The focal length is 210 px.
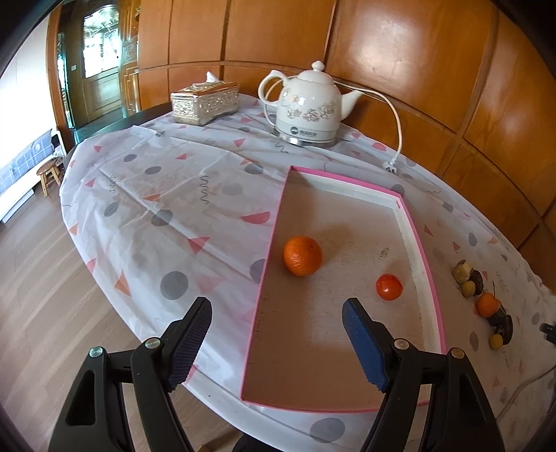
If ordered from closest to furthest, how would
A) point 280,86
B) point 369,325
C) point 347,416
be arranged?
1. point 369,325
2. point 347,416
3. point 280,86

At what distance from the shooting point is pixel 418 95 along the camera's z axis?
33.1cm

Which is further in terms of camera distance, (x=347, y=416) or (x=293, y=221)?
(x=293, y=221)

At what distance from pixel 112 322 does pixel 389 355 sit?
271 mm

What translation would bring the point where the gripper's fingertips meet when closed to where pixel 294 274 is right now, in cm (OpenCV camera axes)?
(1.8, -0.2, 8.6)

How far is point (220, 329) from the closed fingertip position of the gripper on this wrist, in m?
0.08

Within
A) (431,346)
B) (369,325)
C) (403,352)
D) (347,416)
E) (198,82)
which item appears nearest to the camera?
(403,352)

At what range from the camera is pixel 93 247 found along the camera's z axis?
8.61 inches

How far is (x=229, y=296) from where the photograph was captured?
7.63 inches

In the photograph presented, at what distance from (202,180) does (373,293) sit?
0.29m

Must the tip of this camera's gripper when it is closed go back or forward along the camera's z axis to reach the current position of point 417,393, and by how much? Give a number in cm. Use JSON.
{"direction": "back", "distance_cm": 8.7}

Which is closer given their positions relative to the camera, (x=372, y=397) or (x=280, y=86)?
(x=372, y=397)

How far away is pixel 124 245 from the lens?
0.703 ft

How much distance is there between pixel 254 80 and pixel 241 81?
2.18 inches

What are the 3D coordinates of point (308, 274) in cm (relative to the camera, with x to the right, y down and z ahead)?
(3.0, 3.0, 20.1)

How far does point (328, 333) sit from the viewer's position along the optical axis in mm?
179

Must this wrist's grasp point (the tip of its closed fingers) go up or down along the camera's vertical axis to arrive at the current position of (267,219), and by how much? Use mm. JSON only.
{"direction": "up", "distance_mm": 63}

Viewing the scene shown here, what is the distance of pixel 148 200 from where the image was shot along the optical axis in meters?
0.27

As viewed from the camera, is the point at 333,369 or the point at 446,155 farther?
the point at 446,155

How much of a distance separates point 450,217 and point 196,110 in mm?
636

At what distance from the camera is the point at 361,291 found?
0.21m

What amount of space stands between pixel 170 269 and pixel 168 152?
28.9 cm

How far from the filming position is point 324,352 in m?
0.17

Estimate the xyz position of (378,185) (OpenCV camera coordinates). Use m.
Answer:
(0.186, -0.103, 0.346)

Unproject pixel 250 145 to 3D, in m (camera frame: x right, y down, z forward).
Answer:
(-0.053, -0.194, 0.397)

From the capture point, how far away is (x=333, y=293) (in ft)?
0.68

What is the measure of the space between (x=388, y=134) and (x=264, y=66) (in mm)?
424
